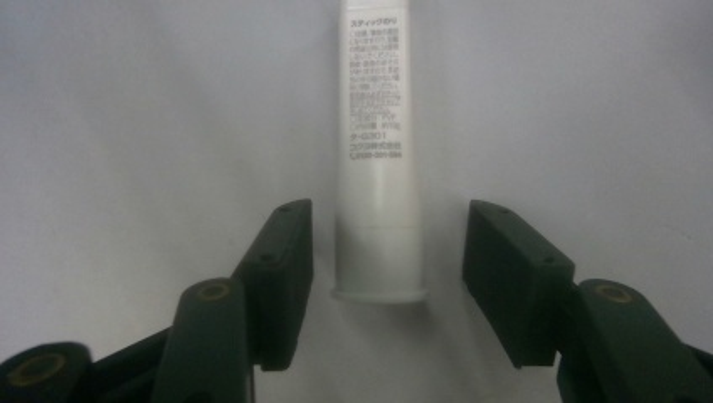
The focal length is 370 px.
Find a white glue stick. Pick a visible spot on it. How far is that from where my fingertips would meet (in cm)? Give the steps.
Where the fingertips would meet: at (384, 229), depth ≈ 11.2 cm
White glue stick: at (375, 126), depth ≈ 9.2 cm
Forward = object depth - fingertip depth = 9.2 - 11.2 = -2.0 cm
Right of the fingertips ≈ -0.4 cm
Down from the fingertips ≈ -2.7 cm
Straight-line distance = sqrt(forward^2 + right^2 + down^2) = sqrt((-2.0)^2 + (-0.4)^2 + (-2.7)^2) = 3.4 cm
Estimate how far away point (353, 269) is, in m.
0.09
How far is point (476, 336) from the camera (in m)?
0.11
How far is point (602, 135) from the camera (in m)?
0.10
